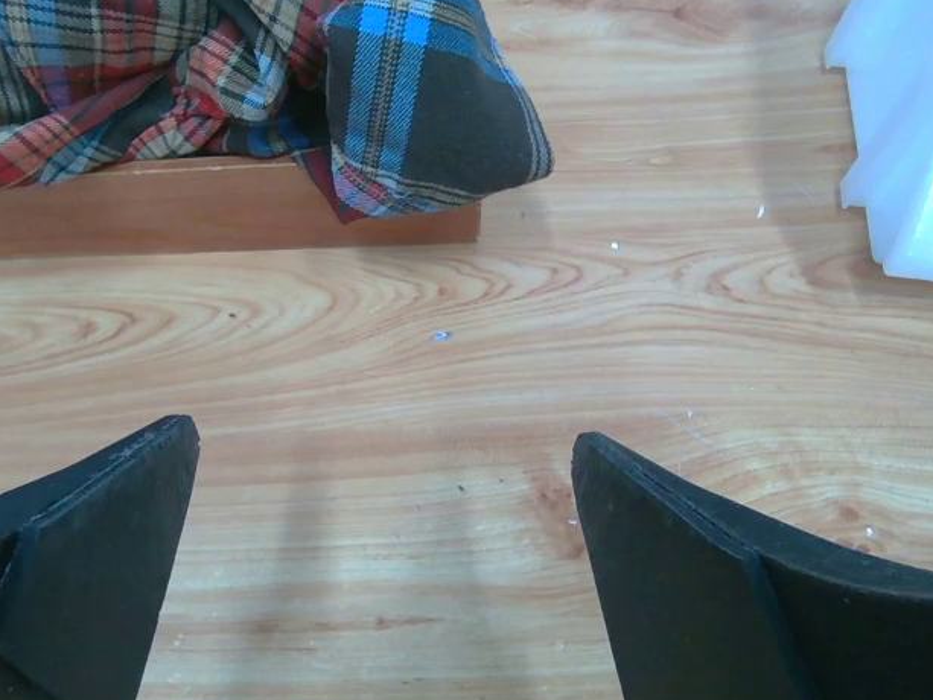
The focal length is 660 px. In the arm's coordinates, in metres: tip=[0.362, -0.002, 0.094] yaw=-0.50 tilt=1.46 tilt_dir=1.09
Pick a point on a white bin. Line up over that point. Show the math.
White bin: at (924, 44)
Spot straight below the gripper: (412, 551)
Gap right in the picture ≈ 0.185 m
Gap up in the picture ≈ 0.154 m
Picture right, in the arm's axes = (cos(yaw), sin(yaw)) = (cos(-0.50), sin(-0.50)) = (0.878, -0.479)
Picture up, in the arm's axes = (-sin(yaw), cos(yaw)) = (0.479, 0.878)
Move = gap right * picture right + gap up * picture up = 0.185 * (0.878, -0.479) + 0.154 * (0.479, 0.878) = (0.236, 0.047) m
New position = tip + move = (0.362, -0.002) + (0.236, 0.047) = (0.598, 0.045) m
Length of the move = sqrt(0.236^2 + 0.047^2) = 0.241 m
Lined up before moving (within 0.02 m)? 0.241 >= 0.02, so no
